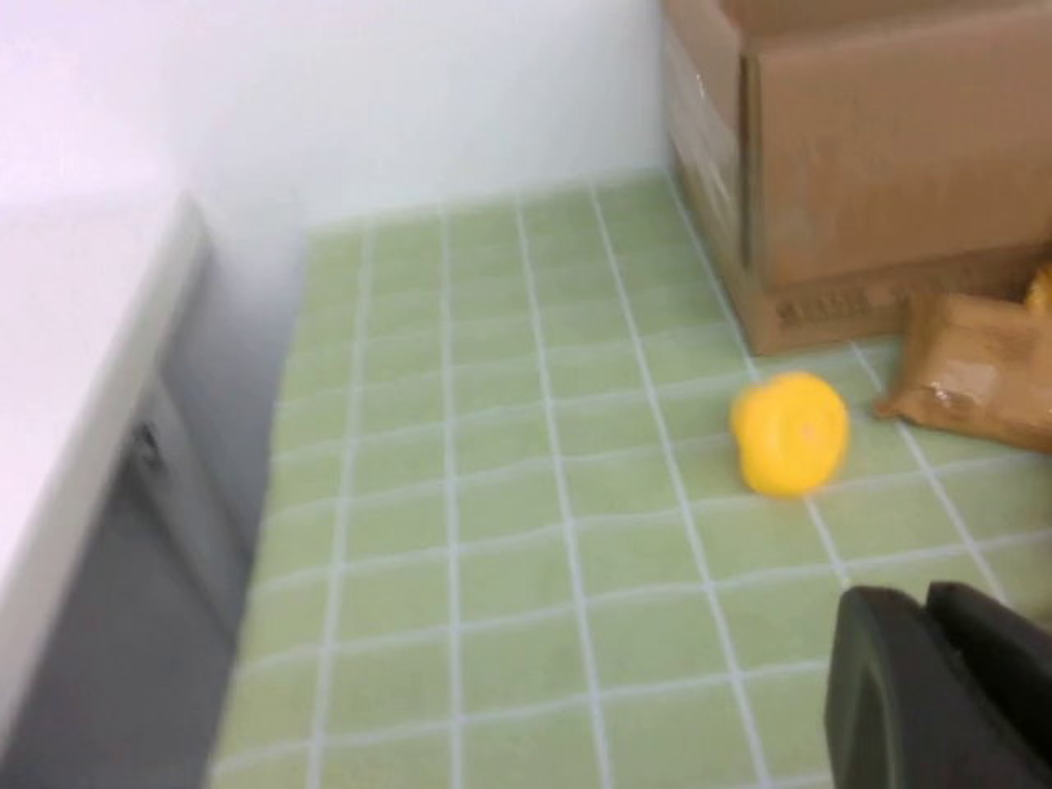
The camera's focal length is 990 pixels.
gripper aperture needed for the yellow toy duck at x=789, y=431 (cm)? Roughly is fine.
4
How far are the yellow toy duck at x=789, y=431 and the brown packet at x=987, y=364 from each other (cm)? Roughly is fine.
8
